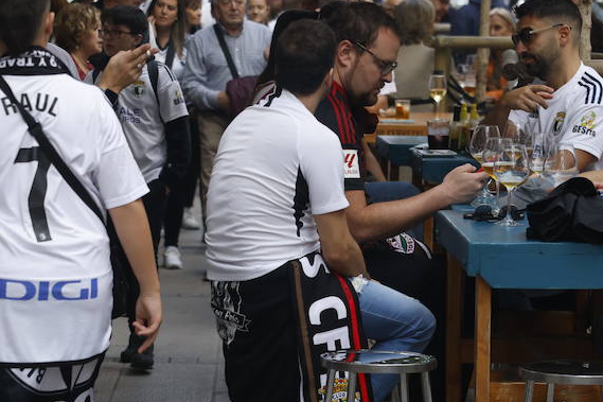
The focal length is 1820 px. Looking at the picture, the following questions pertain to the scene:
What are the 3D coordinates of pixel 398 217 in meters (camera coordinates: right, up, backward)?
(0.30, -0.05, -5.62)

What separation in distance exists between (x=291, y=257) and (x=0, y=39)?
42.9 inches

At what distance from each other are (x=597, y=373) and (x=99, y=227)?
1.41m

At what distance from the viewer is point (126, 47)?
8.72 m

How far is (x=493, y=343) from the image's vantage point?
5.79 meters

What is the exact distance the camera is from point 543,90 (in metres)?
7.05

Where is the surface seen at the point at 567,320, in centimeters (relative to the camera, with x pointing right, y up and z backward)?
(94, -42, -645)

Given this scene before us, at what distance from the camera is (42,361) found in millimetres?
4834

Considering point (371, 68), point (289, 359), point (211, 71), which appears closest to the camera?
point (289, 359)

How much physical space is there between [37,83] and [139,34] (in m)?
3.83

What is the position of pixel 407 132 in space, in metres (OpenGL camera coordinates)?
(0.61, 0.40, -10.53)

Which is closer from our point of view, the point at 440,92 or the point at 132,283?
the point at 132,283

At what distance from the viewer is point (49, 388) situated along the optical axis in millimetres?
4907

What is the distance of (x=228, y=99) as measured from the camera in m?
11.5

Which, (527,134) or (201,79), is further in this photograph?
(201,79)

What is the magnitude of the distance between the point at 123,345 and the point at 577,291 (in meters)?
3.64

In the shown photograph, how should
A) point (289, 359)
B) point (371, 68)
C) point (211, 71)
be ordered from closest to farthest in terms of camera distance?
1. point (289, 359)
2. point (371, 68)
3. point (211, 71)

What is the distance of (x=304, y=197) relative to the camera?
5.44 m

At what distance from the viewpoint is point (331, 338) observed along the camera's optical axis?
5.42 metres

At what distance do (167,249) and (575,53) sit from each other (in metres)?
5.73

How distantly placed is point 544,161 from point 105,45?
3.70 metres

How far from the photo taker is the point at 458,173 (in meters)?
5.33
